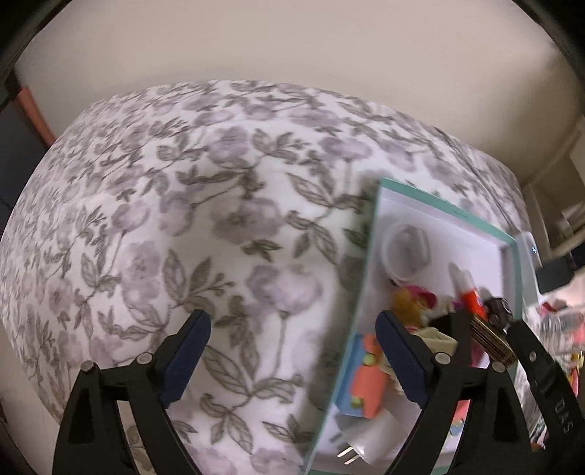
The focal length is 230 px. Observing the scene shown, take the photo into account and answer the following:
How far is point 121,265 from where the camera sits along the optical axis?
0.651 ft

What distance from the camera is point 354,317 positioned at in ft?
0.54

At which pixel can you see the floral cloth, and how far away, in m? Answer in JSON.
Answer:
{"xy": [183, 238], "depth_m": 0.213}

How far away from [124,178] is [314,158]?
0.27m

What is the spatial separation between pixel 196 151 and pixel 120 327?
0.23 metres

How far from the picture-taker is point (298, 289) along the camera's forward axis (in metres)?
0.20

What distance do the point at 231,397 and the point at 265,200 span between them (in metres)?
0.19

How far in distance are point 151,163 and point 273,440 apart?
14.10 inches

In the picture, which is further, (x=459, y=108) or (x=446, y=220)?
(x=459, y=108)

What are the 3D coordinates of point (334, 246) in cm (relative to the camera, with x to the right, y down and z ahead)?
(4.1, -0.5, 21.2)

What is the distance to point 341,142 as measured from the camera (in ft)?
0.88

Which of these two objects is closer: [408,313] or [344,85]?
[408,313]

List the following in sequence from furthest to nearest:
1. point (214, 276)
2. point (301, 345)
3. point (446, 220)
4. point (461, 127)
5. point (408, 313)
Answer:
1. point (461, 127)
2. point (446, 220)
3. point (214, 276)
4. point (301, 345)
5. point (408, 313)

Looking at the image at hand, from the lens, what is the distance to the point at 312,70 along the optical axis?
30.6 cm

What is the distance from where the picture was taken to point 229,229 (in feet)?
0.71

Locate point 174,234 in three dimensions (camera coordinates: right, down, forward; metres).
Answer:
(-0.123, -0.017, 0.214)

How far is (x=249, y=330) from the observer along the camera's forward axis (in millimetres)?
181

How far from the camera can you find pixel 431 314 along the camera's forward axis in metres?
0.15
